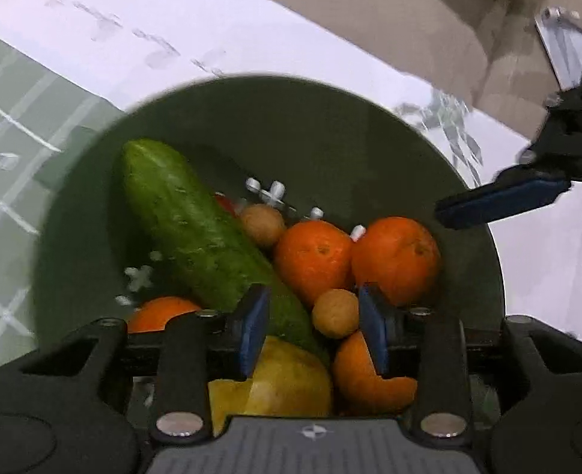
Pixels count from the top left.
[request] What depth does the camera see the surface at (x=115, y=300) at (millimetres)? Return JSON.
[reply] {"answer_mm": 214}
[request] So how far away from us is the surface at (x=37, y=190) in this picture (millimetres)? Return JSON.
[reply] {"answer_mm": 245}
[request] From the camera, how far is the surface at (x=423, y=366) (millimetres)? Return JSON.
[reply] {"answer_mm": 81}
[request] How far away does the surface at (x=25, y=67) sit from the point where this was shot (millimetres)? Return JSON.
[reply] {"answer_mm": 275}
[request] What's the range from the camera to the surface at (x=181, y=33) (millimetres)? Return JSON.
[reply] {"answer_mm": 305}
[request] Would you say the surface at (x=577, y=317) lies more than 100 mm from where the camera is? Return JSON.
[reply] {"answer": true}
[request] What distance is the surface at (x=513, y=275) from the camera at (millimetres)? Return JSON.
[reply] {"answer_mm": 272}
